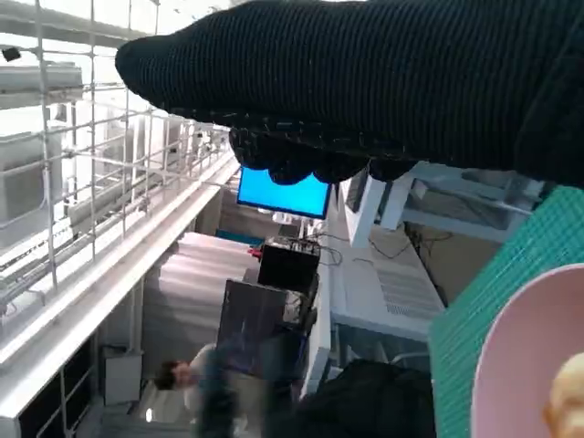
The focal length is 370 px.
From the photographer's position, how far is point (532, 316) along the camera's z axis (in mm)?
232

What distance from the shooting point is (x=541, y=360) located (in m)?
0.239

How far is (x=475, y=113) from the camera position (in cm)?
6.1

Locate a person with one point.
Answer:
[196,388]

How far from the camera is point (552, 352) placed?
0.772 ft

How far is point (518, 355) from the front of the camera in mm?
244

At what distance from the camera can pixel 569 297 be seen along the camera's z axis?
21.2 cm

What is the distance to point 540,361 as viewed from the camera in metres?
0.239

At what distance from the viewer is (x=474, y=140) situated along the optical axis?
63mm

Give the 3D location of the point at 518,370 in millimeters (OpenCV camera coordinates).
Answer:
(153, 102, 245)

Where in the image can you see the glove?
[365, 83]
